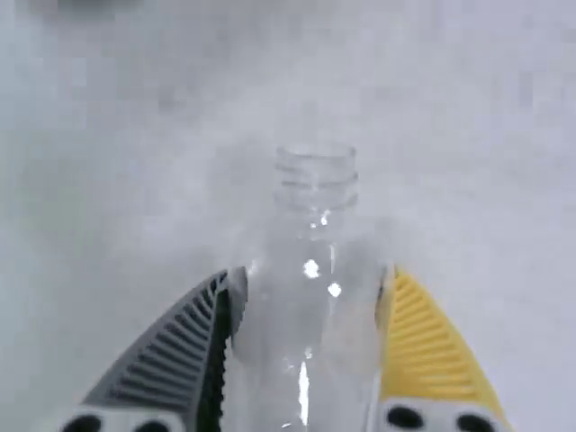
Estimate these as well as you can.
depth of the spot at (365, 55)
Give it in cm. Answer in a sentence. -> From where the picture was taken, the spot at (365, 55) is about 13.9 cm away.
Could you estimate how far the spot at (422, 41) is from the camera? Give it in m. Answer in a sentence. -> In this image, the depth of the spot at (422, 41) is roughly 0.135 m.
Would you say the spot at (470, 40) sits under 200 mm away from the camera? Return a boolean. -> true
